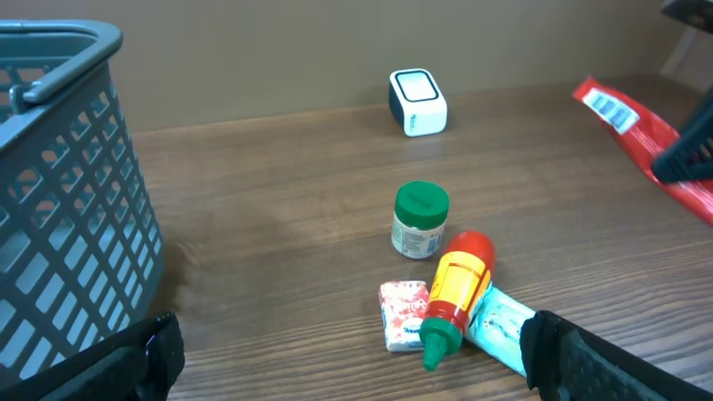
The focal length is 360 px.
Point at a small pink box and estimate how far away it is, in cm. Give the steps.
Location: (402, 294)
Endpoints: (403, 281), (403, 351)
Span in the image = 351 − 281 = 70 px
True span ≈ 7.7 cm
Depth = focal length × true span / span in the image = 360 × 7.7 / 70 = 39.6 cm
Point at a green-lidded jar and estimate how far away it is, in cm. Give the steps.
Location: (421, 205)
Endpoints: (414, 257), (425, 182)
Span in the image = √((425 − 414)² + (257 − 182)²) = 76 px
True span ≈ 9.8 cm
Depth = focal length × true span / span in the image = 360 × 9.8 / 76 = 46.4 cm
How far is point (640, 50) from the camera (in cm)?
89.4
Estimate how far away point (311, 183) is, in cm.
60.1
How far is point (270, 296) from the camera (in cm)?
43.8
